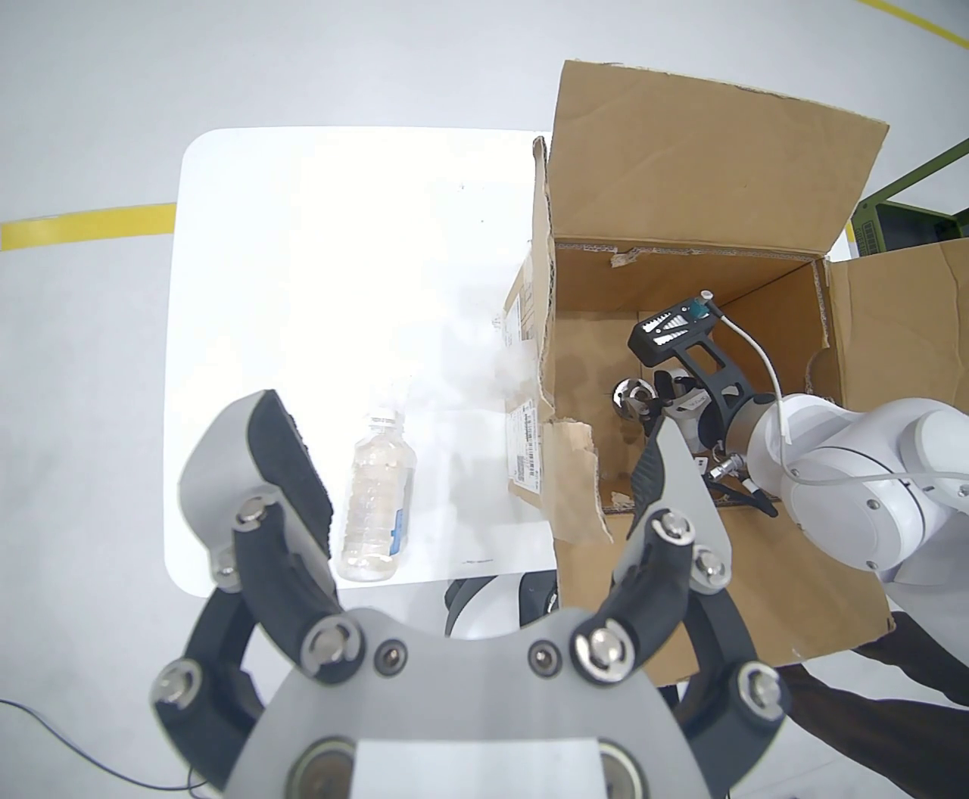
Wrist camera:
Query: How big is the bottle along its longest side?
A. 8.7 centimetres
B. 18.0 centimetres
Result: B
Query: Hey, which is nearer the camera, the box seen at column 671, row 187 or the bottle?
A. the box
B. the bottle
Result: A
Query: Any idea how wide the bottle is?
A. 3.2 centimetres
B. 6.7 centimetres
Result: B
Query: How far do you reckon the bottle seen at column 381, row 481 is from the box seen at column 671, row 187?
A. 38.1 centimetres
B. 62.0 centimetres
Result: A
